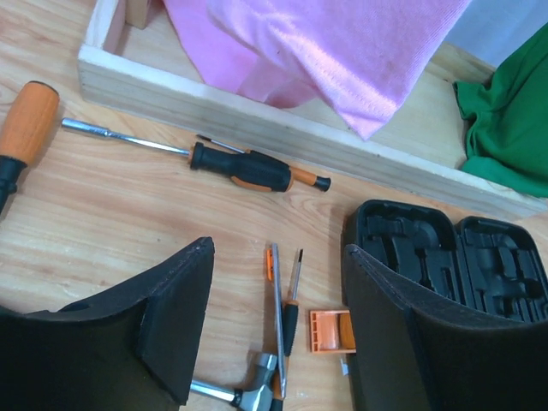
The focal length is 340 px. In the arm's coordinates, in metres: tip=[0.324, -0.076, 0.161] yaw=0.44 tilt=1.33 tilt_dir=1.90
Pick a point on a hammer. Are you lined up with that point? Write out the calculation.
Hammer: pixel (253, 398)
Where the gripper would land if lowered vertically: (202, 299)
Offset right in the image ≈ 0.045 m
Offset up in the image ≈ -0.070 m
Image right, in the arm's axes = (cos(yaw), sin(yaw)) = (cos(0.44), sin(0.44)) = (0.905, 0.426)
Image up, in the arm's axes = (-sin(yaw), cos(yaw)) = (-0.426, 0.905)
Move = offset right × image right + offset up × image up = 0.045 × (0.905, 0.426) + (-0.070) × (-0.426, 0.905) = (0.071, -0.044) m
Goal = tip + move = (0.324, -0.076) + (0.071, -0.044) = (0.395, -0.120) m
Length of the move = √(0.071² + (-0.044)²) = 0.084 m
Lined up (within 0.02 m)? 0.084 ≥ 0.02, so no
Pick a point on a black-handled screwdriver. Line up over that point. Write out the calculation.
Black-handled screwdriver: pixel (253, 170)
Where the gripper would land if lowered vertically: (202, 299)
Offset right in the image ≈ 0.026 m
Offset up in the image ≈ 0.112 m
Image right, in the arm's axes = (cos(yaw), sin(yaw)) = (cos(0.44), sin(0.44)) = (0.905, 0.426)
Image up, in the arm's axes = (-sin(yaw), cos(yaw)) = (-0.426, 0.905)
Move = offset right × image right + offset up × image up = 0.026 × (0.905, 0.426) + 0.112 × (-0.426, 0.905) = (-0.024, 0.112) m
Goal = tip + move = (0.324, -0.076) + (-0.024, 0.112) = (0.300, 0.036) m
Length of the move = √((-0.024)² + 0.112²) = 0.115 m
Lined up before the move (within 0.02 m)? 0.115 ≥ 0.02, so no
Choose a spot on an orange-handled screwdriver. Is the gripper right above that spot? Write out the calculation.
Orange-handled screwdriver: pixel (31, 115)
Where the gripper would land if lowered vertically: (202, 299)
Offset right in the image ≈ -0.147 m
Offset up in the image ≈ 0.115 m
Image right, in the arm's axes = (cos(yaw), sin(yaw)) = (cos(0.44), sin(0.44)) = (0.905, 0.426)
Image up, in the arm's axes = (-sin(yaw), cos(yaw)) = (-0.426, 0.905)
Move = offset right × image right + offset up × image up = -0.147 × (0.905, 0.426) + 0.115 × (-0.426, 0.905) = (-0.182, 0.041) m
Goal = tip + move = (0.324, -0.076) + (-0.182, 0.041) = (0.142, -0.035) m
Length of the move = √((-0.182)² + 0.041²) = 0.187 m
Lined up (within 0.02 m)? 0.187 ≥ 0.02, so no
